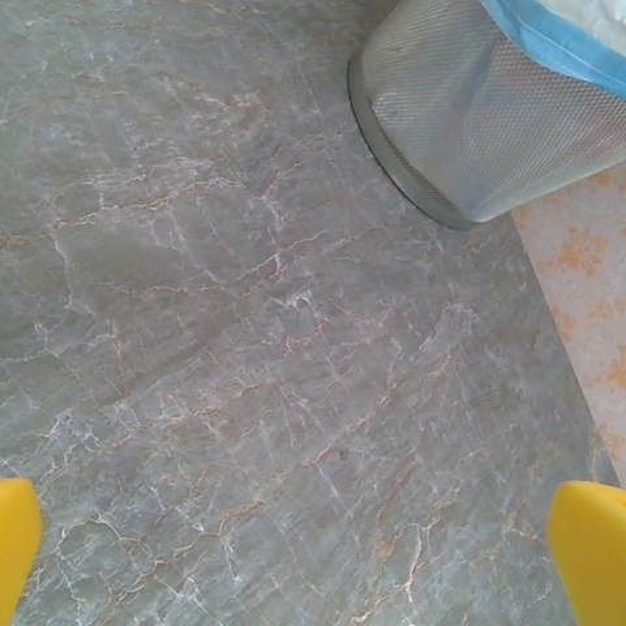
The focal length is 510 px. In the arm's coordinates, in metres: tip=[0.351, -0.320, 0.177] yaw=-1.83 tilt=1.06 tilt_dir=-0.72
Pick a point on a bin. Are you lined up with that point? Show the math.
Bin: pixel (476, 129)
Spot straight below the gripper: (51, 534)
Offset right in the image ≈ 0.237 m
Offset up in the image ≈ 0.291 m
Image right, in the arm's axes = (cos(yaw), sin(yaw)) = (cos(-1.83), sin(-1.83)) = (-0.256, -0.967)
Image up, in the arm's axes = (-sin(yaw), cos(yaw)) = (0.967, -0.256)
Move = offset right * image right + offset up * image up = 0.237 * (-0.256, -0.967) + 0.291 * (0.967, -0.256) = (0.221, -0.304) m
New position = tip + move = (0.351, -0.320) + (0.221, -0.304) = (0.572, -0.624) m
Length of the move = sqrt(0.221^2 + (-0.304)^2) = 0.376 m
Lined up (within 0.02 m)? 0.376 >= 0.02, so no
